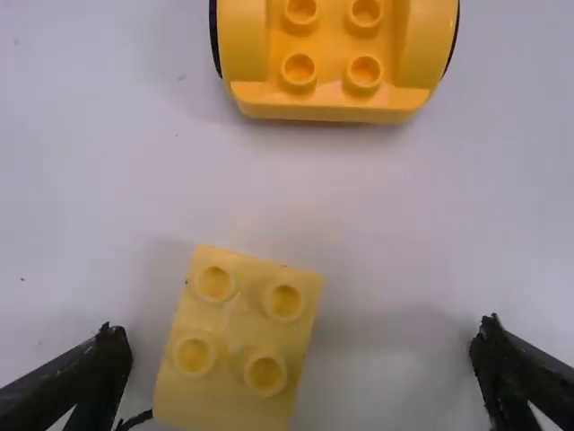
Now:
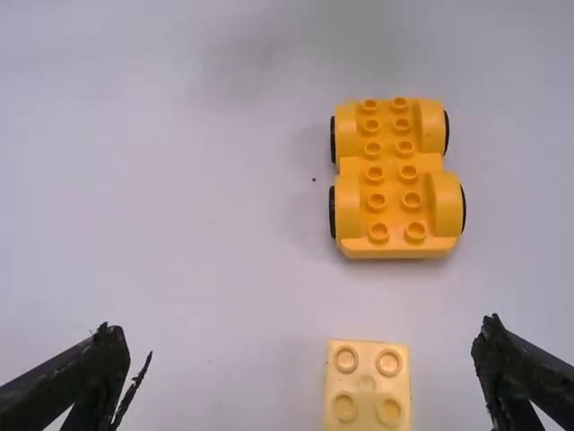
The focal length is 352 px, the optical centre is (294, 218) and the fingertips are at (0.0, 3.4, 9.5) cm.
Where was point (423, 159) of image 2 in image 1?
out of view
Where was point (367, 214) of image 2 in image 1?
[280, 35]
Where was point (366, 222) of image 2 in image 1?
[277, 51]
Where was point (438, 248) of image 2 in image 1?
[396, 107]
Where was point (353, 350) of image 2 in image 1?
[228, 274]
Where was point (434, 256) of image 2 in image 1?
[388, 121]
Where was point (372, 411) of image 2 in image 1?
[238, 369]
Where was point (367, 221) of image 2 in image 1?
[279, 49]
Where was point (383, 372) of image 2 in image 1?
[268, 313]
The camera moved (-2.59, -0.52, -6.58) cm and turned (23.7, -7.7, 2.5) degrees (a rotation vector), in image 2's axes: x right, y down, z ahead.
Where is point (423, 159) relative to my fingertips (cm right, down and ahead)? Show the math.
Match in image 1: out of view, so can't triangulate
Depth ≈ 17.7 cm
Right of the camera = (x - centre x) * depth / focal length = (423 - 294) * 17.7 / 352 = 6.5 cm
Down from the camera = (y - centre y) * depth / focal length = (159 - 218) * 17.7 / 352 = -3.0 cm
Offset = (right, down, depth) - fingertips = (6.5, -3.0, 17.7) - (0.0, 3.4, 9.5) = (6.5, -6.4, 8.2) cm
Would closing now pinch that exact spot? no
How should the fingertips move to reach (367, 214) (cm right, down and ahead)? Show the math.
Match in image 1: (280, 35)
Lens distortion: small
With the camera's turn undone = (280, 35) rotated by (-23.7, 7.7, -2.5) degrees = (323, 194)
Shift in x = 323 - 367 = -44 px
Pixels from centre = 323 - 294 = 29 px
Depth = (focal length * move right - pixels from centre * move ahead) / shift = (352 * (-2.59) - 29 * (-6.58)) / (-44) = (-911.68 - (-190.82)) / (-44) = -720.86 / (-44) = 16.4 cm
Right of the camera = (x - centre x) * depth / focal length = (367 - 294) * 16.4 / 352 = 3.4 cm
Down from the camera = (y - centre y) * depth / focal length = (214 - 218) * 16.4 / 352 = -0.2 cm
Offset = (right, down, depth) - fingertips = (3.4, -0.2, 16.4) - (0.0, 3.4, 9.5) = (3.4, -3.6, 6.9) cm
Would closing now pinch that exact spot? no
